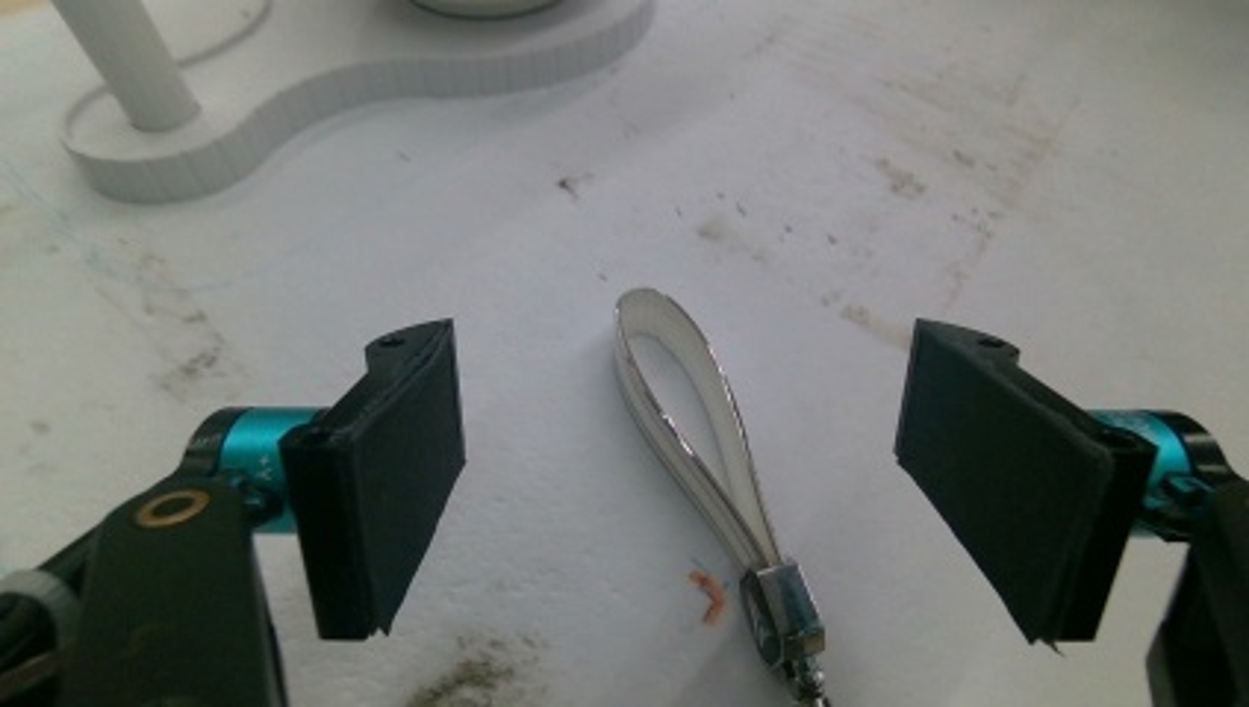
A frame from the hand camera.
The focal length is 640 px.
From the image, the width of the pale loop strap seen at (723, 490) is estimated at 2 cm.
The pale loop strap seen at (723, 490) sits 13 cm from the camera.
